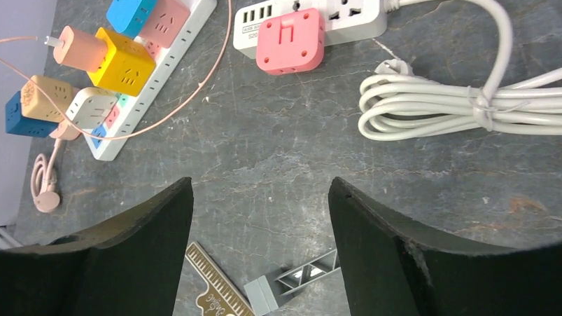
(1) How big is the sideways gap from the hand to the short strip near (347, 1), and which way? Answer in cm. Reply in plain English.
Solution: Relative to the jaws, the side-to-side position of the short strip near (347, 1) is 8 cm to the right.
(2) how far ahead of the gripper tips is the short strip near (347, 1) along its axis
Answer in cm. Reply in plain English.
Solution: The forward offset of the short strip near (347, 1) from the gripper's fingertips along the gripper's pointing direction is 20 cm.
